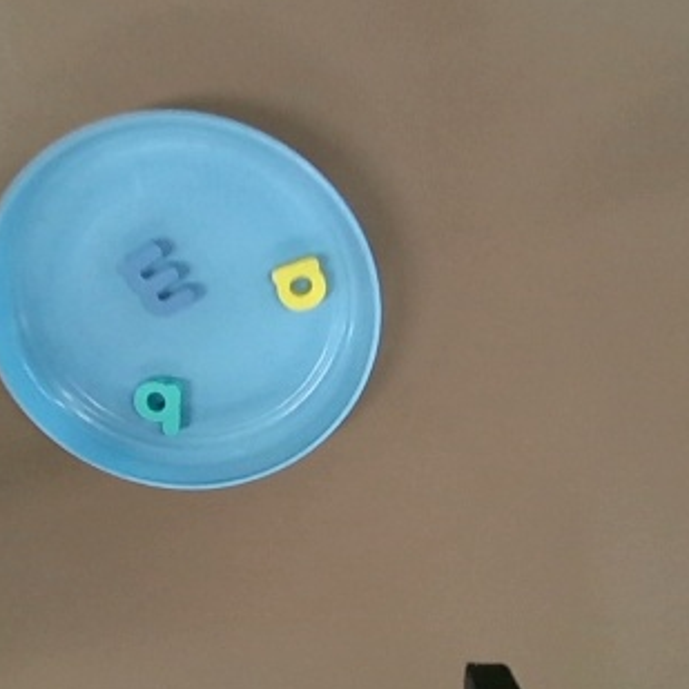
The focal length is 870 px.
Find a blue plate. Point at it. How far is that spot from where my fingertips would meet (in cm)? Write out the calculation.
Where the fingertips would meet: pixel (213, 682), depth ≈ 16.4 cm
Blue plate: pixel (179, 284), depth ≈ 44.1 cm
Ahead = object depth − fingertip depth = 44.1 − 16.4 = 27.7 cm
Right of the fingertips ≈ -3.5 cm
Down from the fingertips ≈ -9.8 cm
Distance = √(ahead² + right² + down²) = √(27.7² + (-3.5)² + (-9.8)²) = 29.6 cm
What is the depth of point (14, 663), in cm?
55.9
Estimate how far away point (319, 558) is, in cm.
51.3
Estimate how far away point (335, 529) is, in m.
0.504
